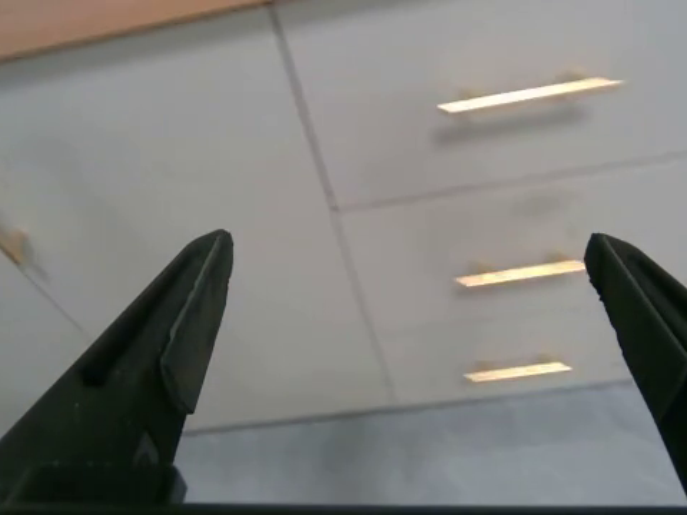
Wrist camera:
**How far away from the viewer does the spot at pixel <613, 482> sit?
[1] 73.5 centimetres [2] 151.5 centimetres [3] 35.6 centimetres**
1

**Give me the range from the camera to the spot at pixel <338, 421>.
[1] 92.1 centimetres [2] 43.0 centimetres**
1

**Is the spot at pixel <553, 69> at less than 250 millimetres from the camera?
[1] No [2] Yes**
1

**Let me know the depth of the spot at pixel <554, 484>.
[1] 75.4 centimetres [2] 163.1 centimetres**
1

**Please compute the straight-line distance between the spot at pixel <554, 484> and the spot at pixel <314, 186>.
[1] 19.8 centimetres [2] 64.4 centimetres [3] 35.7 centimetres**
2

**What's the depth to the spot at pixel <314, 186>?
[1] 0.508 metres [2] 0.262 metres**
1

